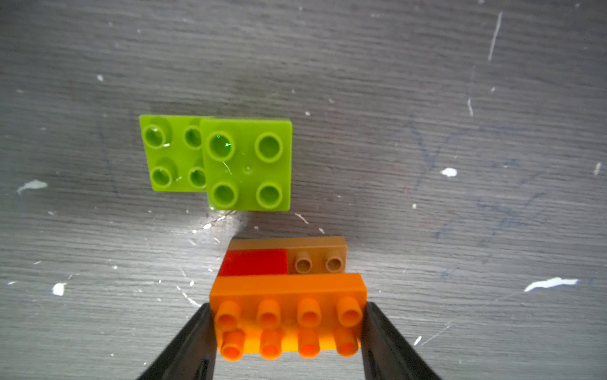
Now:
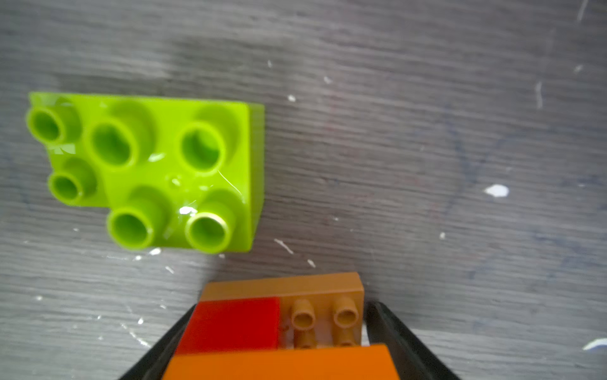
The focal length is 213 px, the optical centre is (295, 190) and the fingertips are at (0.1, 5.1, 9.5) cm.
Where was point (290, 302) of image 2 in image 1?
[295, 253]
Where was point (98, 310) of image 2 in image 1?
[160, 275]
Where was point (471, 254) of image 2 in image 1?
[435, 219]
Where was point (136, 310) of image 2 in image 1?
[189, 274]
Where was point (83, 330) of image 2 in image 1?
[146, 293]
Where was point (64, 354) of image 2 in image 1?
[128, 314]
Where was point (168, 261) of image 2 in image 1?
[216, 233]
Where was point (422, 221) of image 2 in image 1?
[399, 196]
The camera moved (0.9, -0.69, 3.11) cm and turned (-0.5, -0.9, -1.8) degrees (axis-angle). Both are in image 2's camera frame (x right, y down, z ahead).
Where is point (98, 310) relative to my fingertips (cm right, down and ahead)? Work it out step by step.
In image 1: (160, 275)
Lens distortion: small
With the camera's turn undone = (160, 275) rotated by (0.5, 0.9, 1.8) degrees = (163, 268)
Shift in x = 163 - 98 = 65 px
Pixels from centre = 163 - 295 = -132 px
Depth = (focal length * move right - pixels from centre * move ahead) / shift = (213 * 0.9 - (-132) * 3.11) / 65 = (191.7 - (-410.52)) / 65 = 602.22 / 65 = 9.3 cm
Right of the camera: about -8.6 cm
Down from the camera: about 4.9 cm
From the fingertips = (right, down, depth) - fingertips = (-8.6, 4.9, 9.3) - (0.1, 5.1, 9.5) = (-8.7, -0.2, -0.2) cm
Between the fingers? no
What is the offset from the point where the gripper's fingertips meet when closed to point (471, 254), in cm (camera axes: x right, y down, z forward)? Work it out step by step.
In image 1: (435, 219)
Lens distortion: small
With the camera's turn undone = (435, 219) rotated by (0.5, 0.9, 1.8) degrees = (439, 222)
Shift in x = 439 - 471 = -32 px
Pixels from centre = 439 - 295 = 144 px
Depth = (focal length * move right - pixels from centre * move ahead) / shift = (213 * 0.9 - 144 * 3.11) / (-32) = (191.7 - 447.84) / (-32) = -256.14 / (-32) = 8.0 cm
Right of the camera: about 6.6 cm
Down from the camera: about 2.2 cm
From the fingertips = (right, down, depth) - fingertips = (6.6, 2.2, 8.0) - (0.1, 5.1, 9.5) = (6.5, -2.9, -1.5) cm
Between the fingers? no
